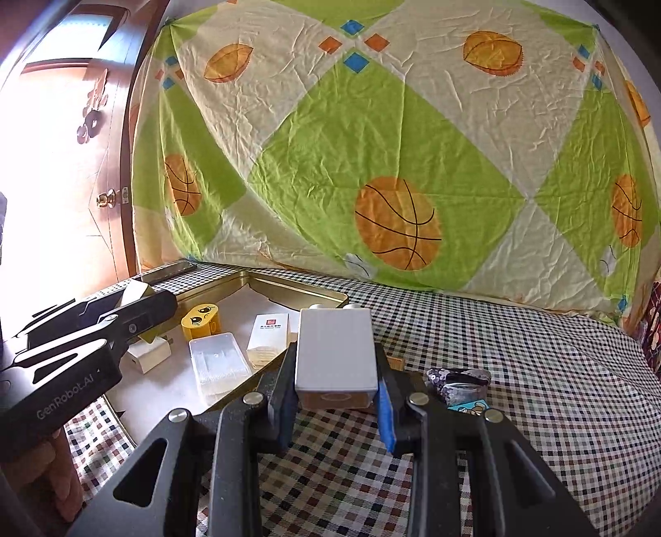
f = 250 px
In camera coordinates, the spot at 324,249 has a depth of 49.2 cm.
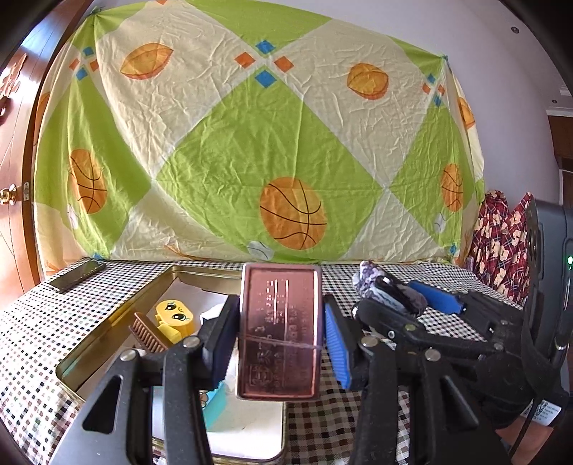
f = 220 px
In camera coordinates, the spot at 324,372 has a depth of 20.8 cm.
